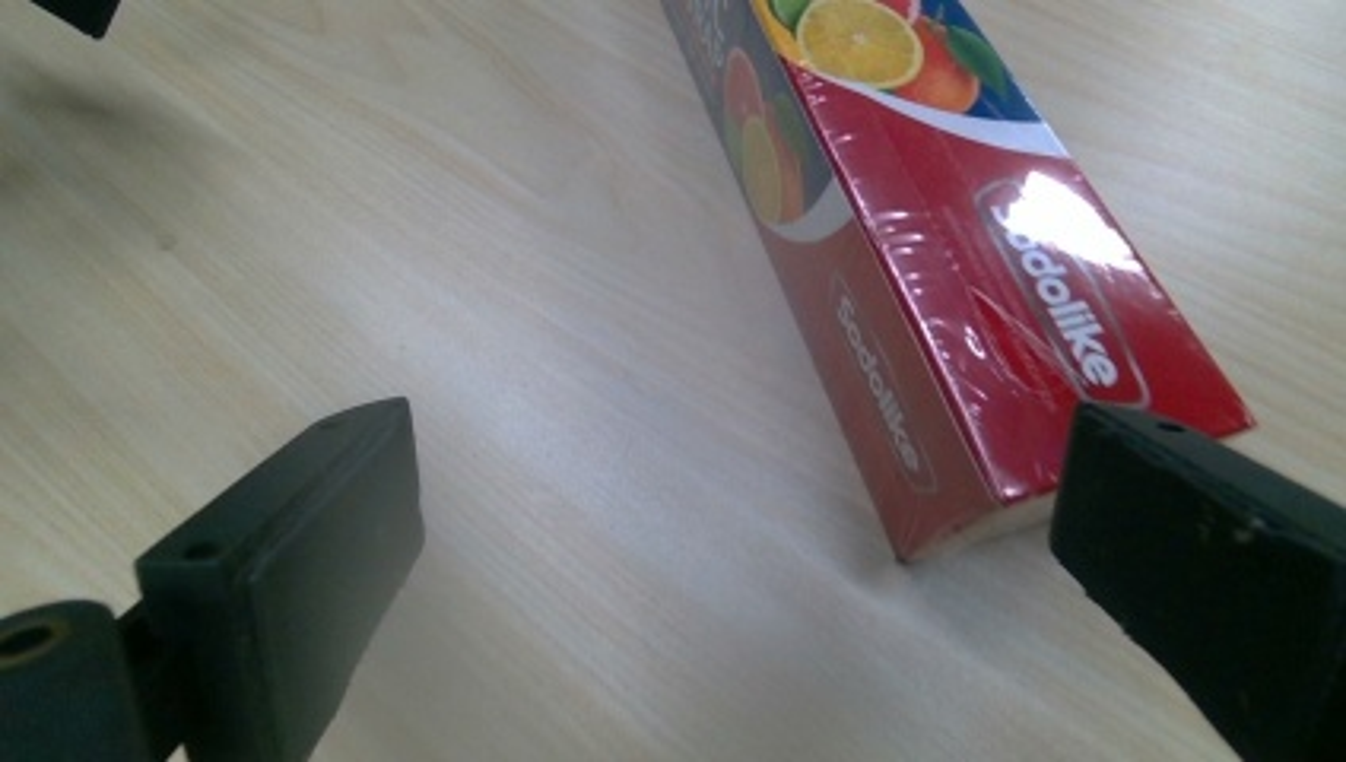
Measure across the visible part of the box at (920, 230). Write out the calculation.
Actual span ≈ 7.0 cm
Edge pixels: (786, 288), (1075, 165)
Apparent span = sqrt((1075 - 786)^2 + (288 - 165)^2) = 314 px
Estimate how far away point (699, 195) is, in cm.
20.6
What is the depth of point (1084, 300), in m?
0.131
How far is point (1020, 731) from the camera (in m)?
0.145
